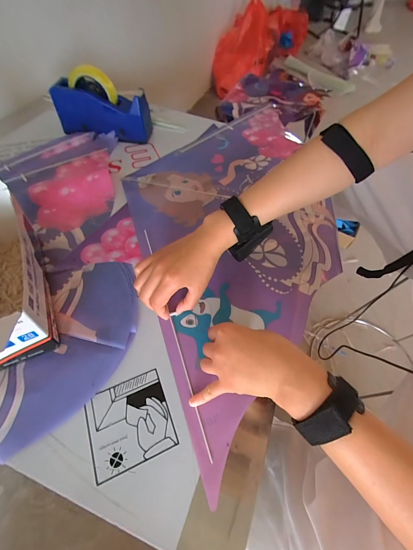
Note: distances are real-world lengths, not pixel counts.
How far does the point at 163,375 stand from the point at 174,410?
4.3 cm

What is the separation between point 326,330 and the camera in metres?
0.848

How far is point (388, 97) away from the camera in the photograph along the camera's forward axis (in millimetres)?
247

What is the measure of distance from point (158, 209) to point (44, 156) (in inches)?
11.89

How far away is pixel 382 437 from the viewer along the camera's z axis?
0.192 m

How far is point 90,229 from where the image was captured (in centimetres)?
45.2

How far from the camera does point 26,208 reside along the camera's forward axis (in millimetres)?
453

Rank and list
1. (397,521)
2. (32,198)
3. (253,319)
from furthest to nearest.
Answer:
(32,198), (253,319), (397,521)

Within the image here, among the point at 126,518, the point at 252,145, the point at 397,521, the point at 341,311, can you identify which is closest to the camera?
the point at 397,521

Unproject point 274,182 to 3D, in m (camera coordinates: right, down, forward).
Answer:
(0.084, -0.114, 0.303)

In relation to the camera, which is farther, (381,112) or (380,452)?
(381,112)

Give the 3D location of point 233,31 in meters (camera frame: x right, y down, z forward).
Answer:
(0.221, -1.985, 1.996)

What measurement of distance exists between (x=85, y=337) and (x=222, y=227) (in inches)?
9.36

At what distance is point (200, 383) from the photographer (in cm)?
31.8

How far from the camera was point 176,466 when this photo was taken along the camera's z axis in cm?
27.4

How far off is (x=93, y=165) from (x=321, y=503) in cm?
67.0

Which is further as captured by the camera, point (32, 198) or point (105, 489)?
point (32, 198)

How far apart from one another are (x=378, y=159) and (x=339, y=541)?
14.60 inches

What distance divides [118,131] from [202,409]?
62.3cm

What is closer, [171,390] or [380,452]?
[380,452]

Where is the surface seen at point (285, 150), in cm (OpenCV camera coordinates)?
(20.0, -31.5, 61.8)

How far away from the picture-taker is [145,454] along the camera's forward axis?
27.8 centimetres

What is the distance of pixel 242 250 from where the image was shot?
0.361m
